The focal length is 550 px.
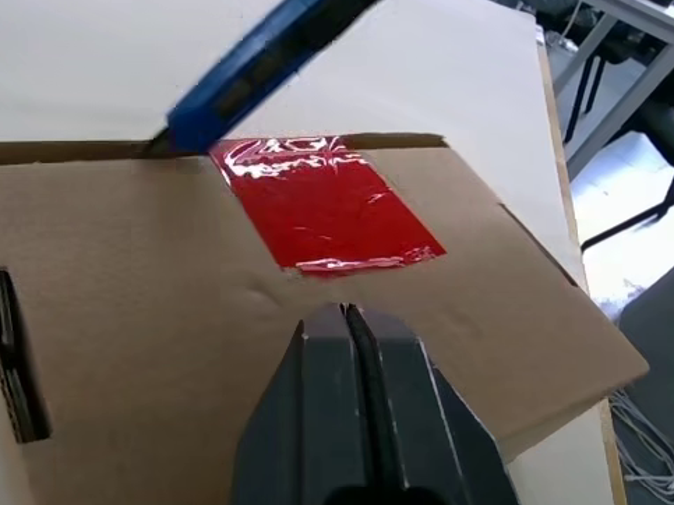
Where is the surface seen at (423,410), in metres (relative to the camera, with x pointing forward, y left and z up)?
(0.066, -0.010, -0.019)

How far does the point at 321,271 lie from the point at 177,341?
3.8 centimetres

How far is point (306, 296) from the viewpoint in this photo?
0.115 meters

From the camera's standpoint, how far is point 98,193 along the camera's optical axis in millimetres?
116

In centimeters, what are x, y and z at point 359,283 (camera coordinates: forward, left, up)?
(12.5, -0.5, -0.7)

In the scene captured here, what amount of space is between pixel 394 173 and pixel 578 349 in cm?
6.8

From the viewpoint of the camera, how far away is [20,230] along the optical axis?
0.338ft

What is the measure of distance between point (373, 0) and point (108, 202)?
7.3 centimetres

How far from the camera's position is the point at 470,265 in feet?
0.467

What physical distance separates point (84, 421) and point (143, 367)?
0.013 metres

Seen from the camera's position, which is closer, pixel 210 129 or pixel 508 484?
pixel 508 484

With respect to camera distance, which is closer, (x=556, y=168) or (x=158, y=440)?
(x=158, y=440)

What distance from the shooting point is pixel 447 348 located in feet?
0.390

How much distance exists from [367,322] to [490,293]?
55 mm

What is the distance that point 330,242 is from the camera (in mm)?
132

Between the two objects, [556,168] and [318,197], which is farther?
[556,168]

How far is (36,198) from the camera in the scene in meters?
0.109

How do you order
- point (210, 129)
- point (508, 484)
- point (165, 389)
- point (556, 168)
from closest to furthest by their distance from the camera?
point (508, 484) < point (165, 389) < point (210, 129) < point (556, 168)

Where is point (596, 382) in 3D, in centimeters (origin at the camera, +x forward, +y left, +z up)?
(13.0, -6.1, -3.1)

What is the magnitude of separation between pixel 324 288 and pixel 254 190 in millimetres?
33

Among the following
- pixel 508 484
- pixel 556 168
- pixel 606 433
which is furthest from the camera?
pixel 556 168

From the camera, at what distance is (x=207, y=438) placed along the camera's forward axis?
0.281ft

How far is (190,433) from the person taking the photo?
0.281ft
